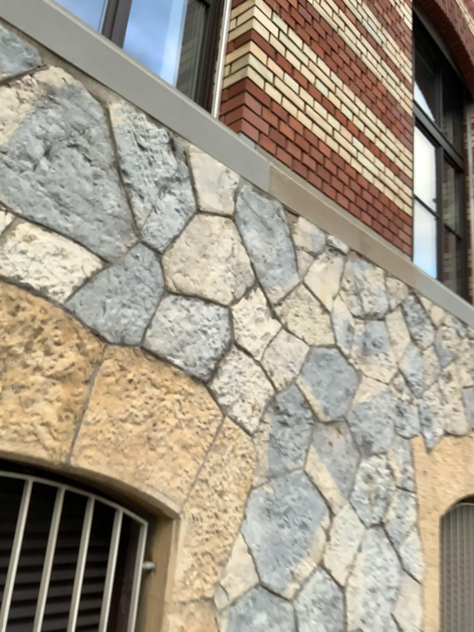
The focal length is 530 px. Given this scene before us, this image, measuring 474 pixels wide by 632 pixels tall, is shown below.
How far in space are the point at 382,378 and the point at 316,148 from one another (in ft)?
4.24

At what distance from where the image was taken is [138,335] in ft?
5.67

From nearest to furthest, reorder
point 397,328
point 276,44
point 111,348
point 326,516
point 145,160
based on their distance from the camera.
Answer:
point 111,348 < point 145,160 < point 326,516 < point 276,44 < point 397,328

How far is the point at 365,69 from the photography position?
343 centimetres

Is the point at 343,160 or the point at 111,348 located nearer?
the point at 111,348

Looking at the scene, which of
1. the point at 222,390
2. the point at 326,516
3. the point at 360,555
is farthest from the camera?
the point at 360,555

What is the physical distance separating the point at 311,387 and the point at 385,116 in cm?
213

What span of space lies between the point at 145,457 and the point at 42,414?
37cm

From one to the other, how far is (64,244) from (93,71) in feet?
1.96

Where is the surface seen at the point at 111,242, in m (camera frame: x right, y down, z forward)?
(-0.40, -0.21, 1.69)

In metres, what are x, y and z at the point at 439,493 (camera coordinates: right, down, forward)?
(1.26, 1.15, 3.30)

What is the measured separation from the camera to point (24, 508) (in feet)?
5.08

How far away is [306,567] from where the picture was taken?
210cm

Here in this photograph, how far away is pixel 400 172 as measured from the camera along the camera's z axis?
145 inches

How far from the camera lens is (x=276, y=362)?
221 centimetres

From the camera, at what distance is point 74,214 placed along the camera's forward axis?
160 centimetres

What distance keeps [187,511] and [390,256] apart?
1.96 metres

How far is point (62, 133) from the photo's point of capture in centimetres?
161

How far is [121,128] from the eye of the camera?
1.76 meters

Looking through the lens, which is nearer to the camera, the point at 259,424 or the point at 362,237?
the point at 259,424

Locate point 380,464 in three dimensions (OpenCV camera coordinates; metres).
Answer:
(0.73, 0.78, 2.69)

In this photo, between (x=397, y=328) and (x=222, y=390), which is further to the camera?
(x=397, y=328)

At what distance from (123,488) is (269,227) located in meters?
1.22
